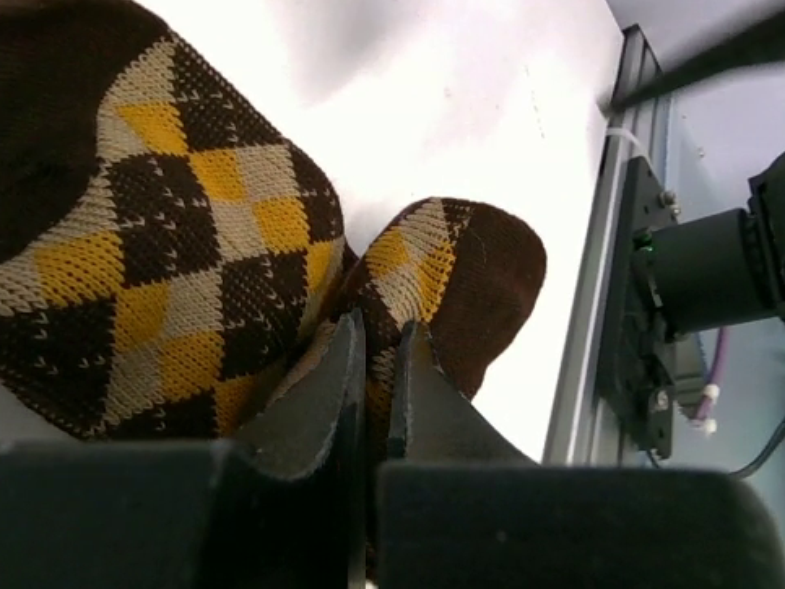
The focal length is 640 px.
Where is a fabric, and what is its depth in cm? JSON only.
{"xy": [122, 244], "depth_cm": 11.4}
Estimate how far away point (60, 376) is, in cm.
10.5
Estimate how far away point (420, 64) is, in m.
0.258
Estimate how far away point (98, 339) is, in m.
0.109
